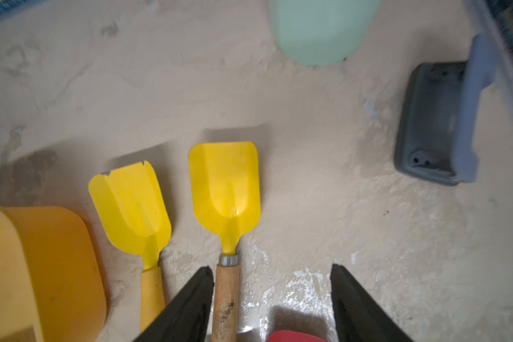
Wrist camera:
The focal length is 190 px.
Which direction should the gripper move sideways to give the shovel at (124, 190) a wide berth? Right
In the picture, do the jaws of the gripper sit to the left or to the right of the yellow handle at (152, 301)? Right
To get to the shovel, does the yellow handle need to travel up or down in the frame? Up
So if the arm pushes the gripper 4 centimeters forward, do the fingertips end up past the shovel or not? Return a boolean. False
